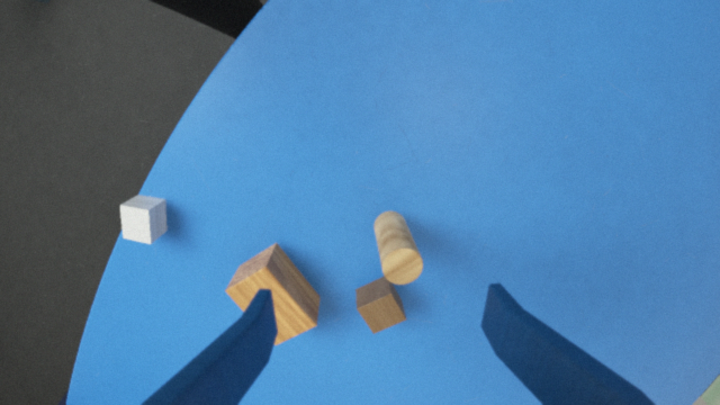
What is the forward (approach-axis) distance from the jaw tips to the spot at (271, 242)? Still 4.3 in.
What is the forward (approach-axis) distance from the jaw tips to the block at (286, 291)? Still 2.8 in.
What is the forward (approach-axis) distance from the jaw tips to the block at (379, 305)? Still 3.3 in.
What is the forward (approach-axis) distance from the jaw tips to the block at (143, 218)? Still 3.2 in.
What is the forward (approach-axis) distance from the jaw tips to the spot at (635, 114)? Still 4.5 in.
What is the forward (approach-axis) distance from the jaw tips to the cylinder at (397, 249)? Still 2.0 in.
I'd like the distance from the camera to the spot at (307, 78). About 8.0 in.
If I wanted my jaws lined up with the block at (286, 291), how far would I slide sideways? About 2.2 in to the left, I think.
